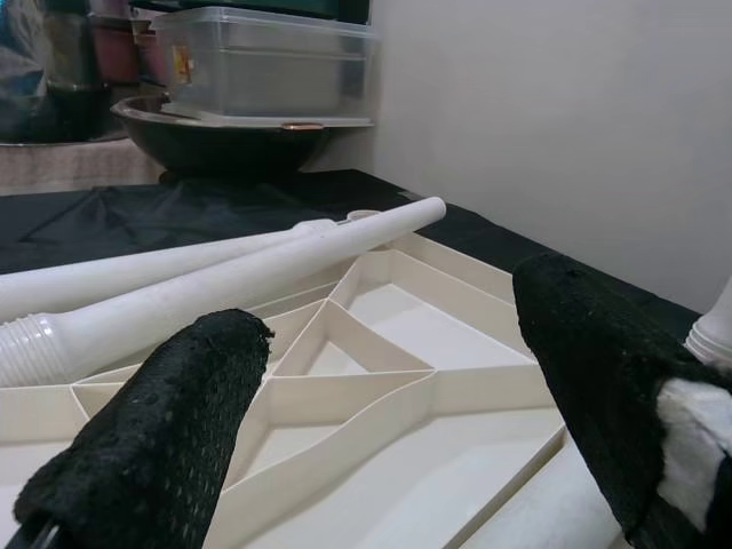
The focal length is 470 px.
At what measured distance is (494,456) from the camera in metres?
0.24

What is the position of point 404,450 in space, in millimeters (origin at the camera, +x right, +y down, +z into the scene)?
(18, 85, 240)

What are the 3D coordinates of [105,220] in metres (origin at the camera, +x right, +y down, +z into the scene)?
(-0.288, -0.074, 0.493)

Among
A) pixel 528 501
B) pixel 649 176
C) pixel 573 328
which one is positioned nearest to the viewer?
pixel 573 328

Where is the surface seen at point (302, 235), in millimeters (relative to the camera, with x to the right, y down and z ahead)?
(-57, -44, 388)

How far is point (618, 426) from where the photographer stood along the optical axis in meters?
0.07

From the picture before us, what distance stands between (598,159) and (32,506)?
0.57 metres

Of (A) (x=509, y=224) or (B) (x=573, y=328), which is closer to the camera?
(B) (x=573, y=328)

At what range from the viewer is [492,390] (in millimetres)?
276

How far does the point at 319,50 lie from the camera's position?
66.4 centimetres

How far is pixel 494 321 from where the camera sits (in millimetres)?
360

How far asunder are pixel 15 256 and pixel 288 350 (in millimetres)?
293

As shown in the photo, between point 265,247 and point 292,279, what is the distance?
48 mm

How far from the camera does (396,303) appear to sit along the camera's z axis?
1.284 feet

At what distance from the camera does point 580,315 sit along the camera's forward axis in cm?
7.7

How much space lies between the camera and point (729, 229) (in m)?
0.43

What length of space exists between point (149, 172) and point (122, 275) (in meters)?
0.65

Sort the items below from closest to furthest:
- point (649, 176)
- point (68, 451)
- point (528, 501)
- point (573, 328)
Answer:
1. point (68, 451)
2. point (573, 328)
3. point (528, 501)
4. point (649, 176)

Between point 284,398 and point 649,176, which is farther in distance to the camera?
point 649,176

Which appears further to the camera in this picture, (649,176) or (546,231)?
(546,231)

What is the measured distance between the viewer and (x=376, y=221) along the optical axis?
1.374ft

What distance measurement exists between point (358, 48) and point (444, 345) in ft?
1.80

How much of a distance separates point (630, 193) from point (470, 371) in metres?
0.34
